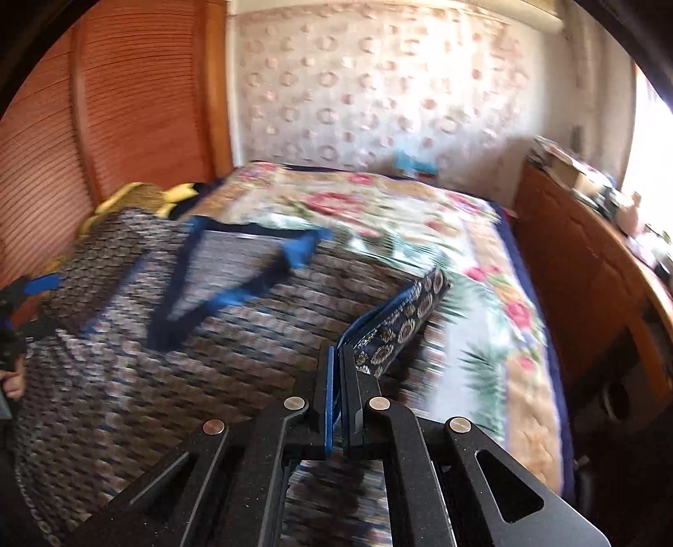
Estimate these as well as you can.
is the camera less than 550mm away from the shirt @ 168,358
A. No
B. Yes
B. Yes
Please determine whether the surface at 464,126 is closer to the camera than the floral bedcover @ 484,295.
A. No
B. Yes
A. No
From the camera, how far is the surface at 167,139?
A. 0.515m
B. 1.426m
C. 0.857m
C. 0.857m
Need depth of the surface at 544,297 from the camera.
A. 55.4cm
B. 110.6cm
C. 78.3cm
B. 110.6cm
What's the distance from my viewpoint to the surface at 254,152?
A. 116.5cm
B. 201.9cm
B. 201.9cm
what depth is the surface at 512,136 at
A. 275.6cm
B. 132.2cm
B. 132.2cm
